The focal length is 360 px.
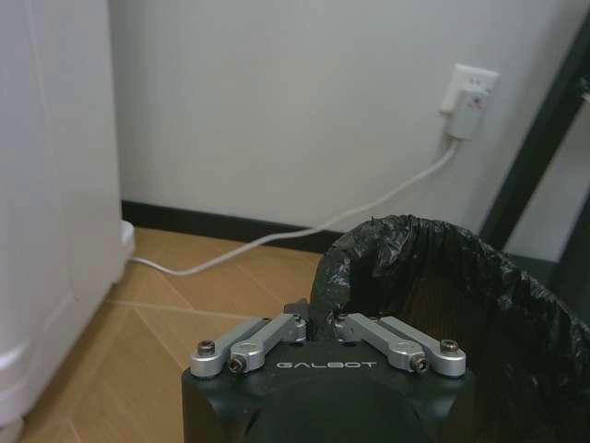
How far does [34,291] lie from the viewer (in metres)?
0.353

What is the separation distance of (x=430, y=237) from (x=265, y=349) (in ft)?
0.579

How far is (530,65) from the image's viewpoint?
64.4cm

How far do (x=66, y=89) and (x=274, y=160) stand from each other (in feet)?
1.360

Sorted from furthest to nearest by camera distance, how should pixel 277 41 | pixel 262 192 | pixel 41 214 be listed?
1. pixel 262 192
2. pixel 277 41
3. pixel 41 214

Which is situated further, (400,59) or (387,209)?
(387,209)

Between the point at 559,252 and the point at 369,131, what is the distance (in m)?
0.551

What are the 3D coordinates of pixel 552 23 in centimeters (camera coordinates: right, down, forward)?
(43.5, -34.6, 61.2)

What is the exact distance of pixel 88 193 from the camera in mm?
441

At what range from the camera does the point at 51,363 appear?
1.322 feet

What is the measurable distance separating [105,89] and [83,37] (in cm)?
7.4

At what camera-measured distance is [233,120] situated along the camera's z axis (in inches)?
27.20

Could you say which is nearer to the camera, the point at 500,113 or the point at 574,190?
the point at 500,113

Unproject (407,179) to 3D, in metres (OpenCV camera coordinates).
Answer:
(0.229, -0.098, 0.753)

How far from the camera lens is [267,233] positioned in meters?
0.808

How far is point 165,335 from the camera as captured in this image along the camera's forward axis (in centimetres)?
56.3

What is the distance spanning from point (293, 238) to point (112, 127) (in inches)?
17.31

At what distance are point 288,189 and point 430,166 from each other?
294 mm

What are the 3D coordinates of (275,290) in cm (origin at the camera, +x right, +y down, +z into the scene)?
(-4.1, 12.2, 70.0)

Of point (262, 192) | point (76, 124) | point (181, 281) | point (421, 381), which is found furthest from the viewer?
point (262, 192)

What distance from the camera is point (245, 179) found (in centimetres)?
75.1

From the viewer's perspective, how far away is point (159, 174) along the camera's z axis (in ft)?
2.442

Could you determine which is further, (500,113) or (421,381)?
(500,113)
